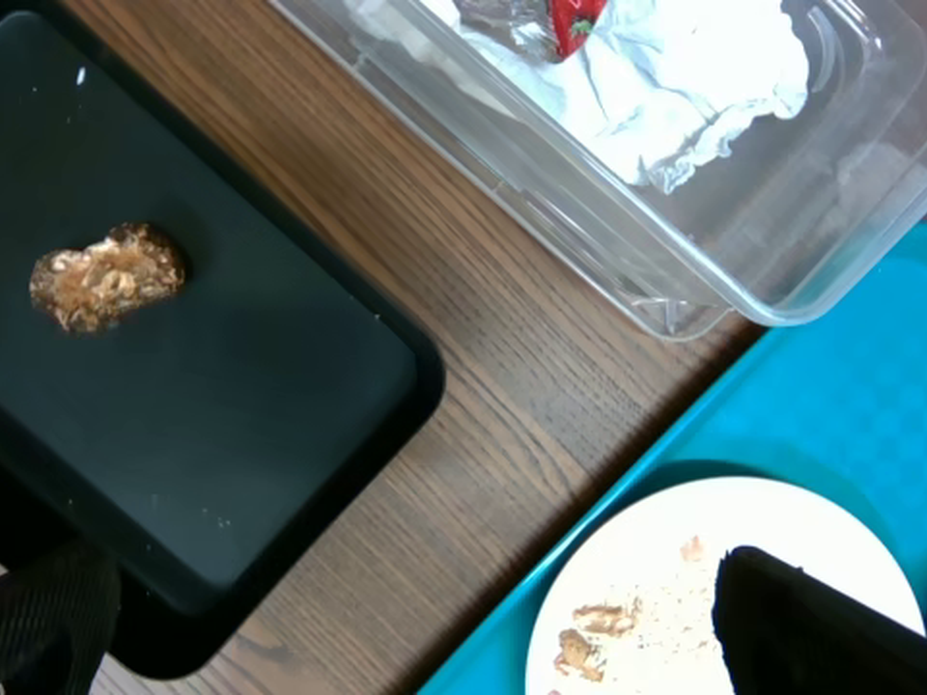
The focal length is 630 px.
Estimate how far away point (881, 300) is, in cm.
30.8
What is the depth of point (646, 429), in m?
0.306
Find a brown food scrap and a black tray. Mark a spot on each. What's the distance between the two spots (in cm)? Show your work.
Brown food scrap: pixel (97, 282), depth: about 27.2 cm
Black tray: pixel (178, 437), depth: about 29.6 cm
Offset across the image: about 7.5 cm
Depth offset = 29.6 - 27.2 = 2.4 cm
Distance = sqrt(offset across the image^2 + depth offset^2) = sqrt(7.5^2 + 2.4^2) = 7.9 cm
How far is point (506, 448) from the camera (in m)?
0.303
